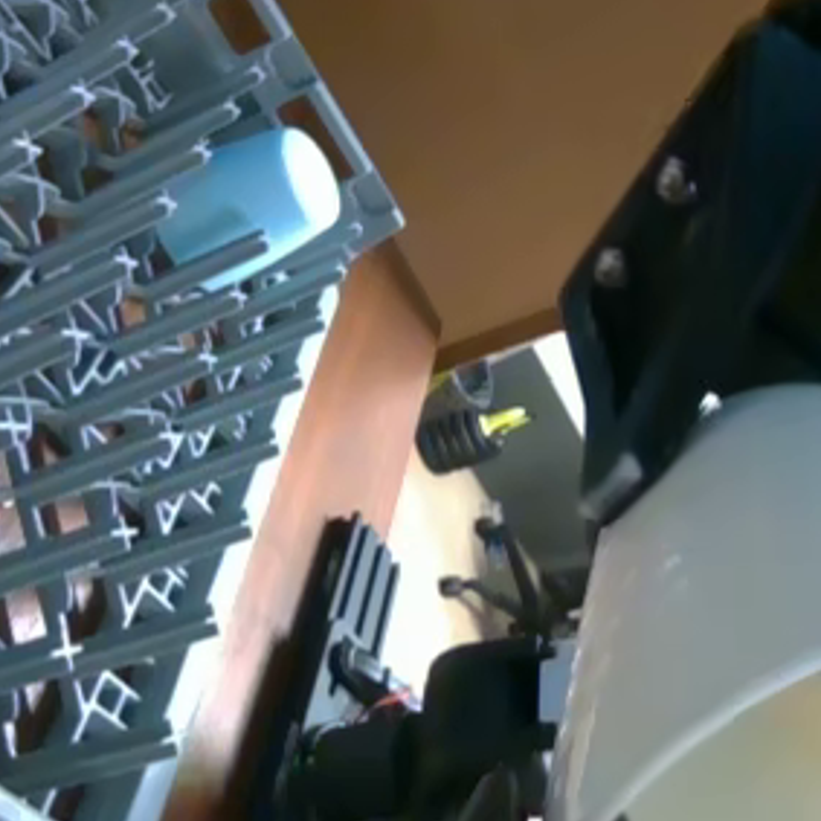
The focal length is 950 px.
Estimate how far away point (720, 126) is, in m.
0.143
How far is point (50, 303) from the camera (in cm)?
39.2
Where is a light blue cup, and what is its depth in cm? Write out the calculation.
Position in the image: (248, 201)
Opposite edges: (168, 255), (323, 158)
Span in pixels = √((323 − 168)² + (255 − 158)²) = 183 px
Real span ≈ 10.1 cm
Distance = focal length × real span / span in pixels = 950 × 10.1 / 183 = 52.4 cm
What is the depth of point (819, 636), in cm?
6.6
